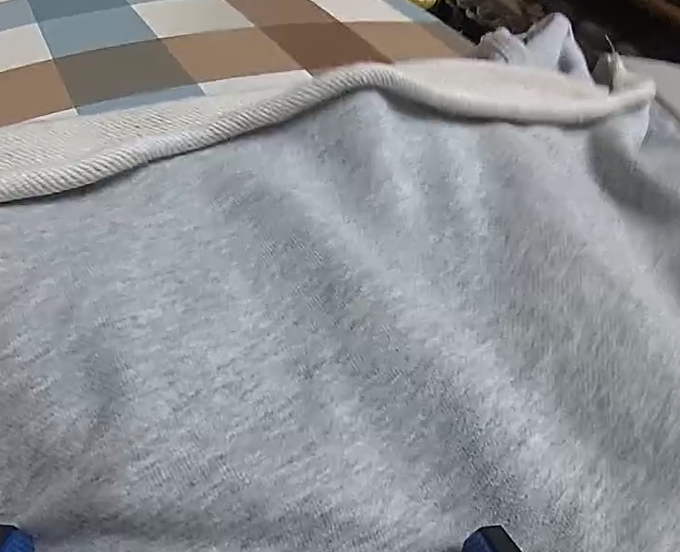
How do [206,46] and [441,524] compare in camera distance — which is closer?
[441,524]

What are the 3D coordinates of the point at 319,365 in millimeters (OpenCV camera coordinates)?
(-4, 19, 121)

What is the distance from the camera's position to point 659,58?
3.649ft

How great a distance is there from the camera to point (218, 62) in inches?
10.77

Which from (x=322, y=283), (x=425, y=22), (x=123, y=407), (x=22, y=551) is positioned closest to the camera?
(x=22, y=551)

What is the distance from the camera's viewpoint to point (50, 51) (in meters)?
0.258

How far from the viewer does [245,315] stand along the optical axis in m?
0.126

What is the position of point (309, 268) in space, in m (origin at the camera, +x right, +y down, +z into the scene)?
(-0.007, -0.002, 0.136)

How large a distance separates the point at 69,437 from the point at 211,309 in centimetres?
4.2

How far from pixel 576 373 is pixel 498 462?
35 mm

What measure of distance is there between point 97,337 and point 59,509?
0.122 feet

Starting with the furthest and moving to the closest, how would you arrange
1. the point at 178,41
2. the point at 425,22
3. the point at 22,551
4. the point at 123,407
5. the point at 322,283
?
the point at 425,22, the point at 178,41, the point at 322,283, the point at 123,407, the point at 22,551

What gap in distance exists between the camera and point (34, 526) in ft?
0.301

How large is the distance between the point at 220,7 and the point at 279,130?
0.200m

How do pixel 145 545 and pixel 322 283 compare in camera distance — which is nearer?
pixel 145 545

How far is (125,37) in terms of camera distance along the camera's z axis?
278mm

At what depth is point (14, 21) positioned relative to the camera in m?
0.279

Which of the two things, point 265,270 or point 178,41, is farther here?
point 178,41

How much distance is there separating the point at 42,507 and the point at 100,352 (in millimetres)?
34

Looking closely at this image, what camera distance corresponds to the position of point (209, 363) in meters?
0.115

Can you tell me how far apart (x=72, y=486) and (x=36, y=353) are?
3.0 centimetres

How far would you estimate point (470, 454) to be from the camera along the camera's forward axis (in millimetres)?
117

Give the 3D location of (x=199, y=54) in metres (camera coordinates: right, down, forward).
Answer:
(-0.066, -0.115, 0.276)
